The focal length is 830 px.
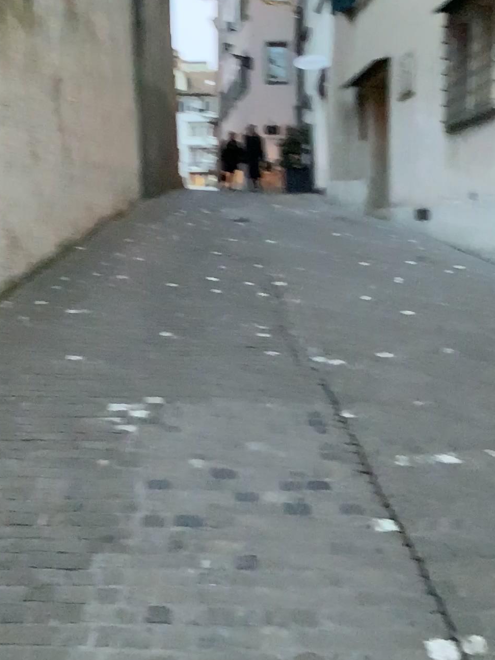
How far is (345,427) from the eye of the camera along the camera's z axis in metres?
4.19

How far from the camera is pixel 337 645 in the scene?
2421 mm

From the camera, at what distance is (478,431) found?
4118mm

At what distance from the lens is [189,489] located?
3432mm

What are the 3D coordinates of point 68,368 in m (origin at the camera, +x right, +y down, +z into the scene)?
(-1.04, 0.22, 4.89)

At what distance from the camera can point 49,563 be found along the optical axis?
110 inches

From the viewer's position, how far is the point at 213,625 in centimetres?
249

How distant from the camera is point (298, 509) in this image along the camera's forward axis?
10.8ft

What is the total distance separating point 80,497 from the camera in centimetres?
330

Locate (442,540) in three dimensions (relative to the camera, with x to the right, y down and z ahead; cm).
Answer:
(72, 77, 307)

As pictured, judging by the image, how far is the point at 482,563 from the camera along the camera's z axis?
9.50 feet
